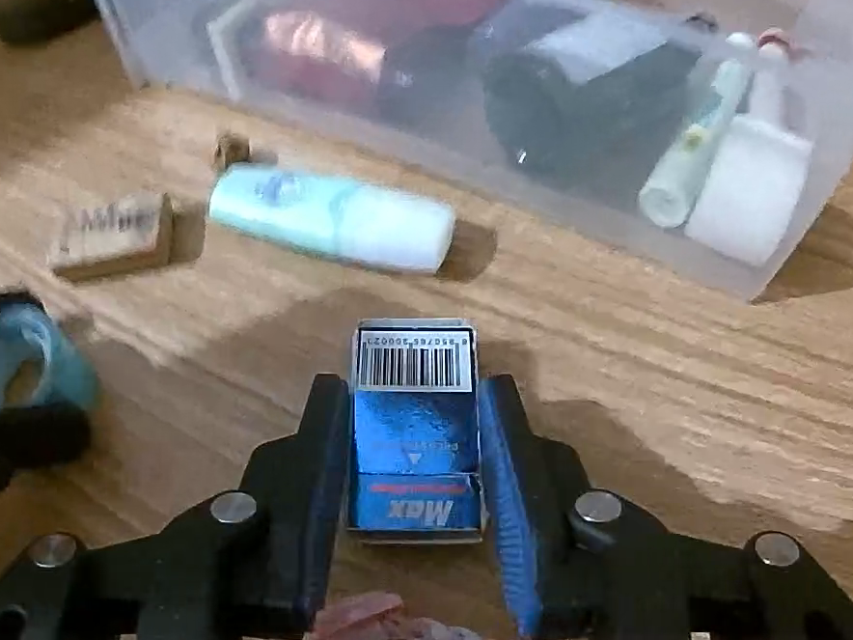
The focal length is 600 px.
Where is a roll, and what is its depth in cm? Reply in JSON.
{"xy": [23, 371], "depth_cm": 14.8}
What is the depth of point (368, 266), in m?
0.166
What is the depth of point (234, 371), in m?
0.147
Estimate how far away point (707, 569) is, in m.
0.068
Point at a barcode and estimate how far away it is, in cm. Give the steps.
Position in the image: (413, 359)
Endpoints: (358, 360), (470, 362)
Span in pixels = √((470 - 358)² + (362 - 360)²) = 112 px
Physical span ≈ 2.5 cm
Distance from the camera = focal length · physical span / span in pixels = 600 · 2.5 / 112 = 13.4 cm
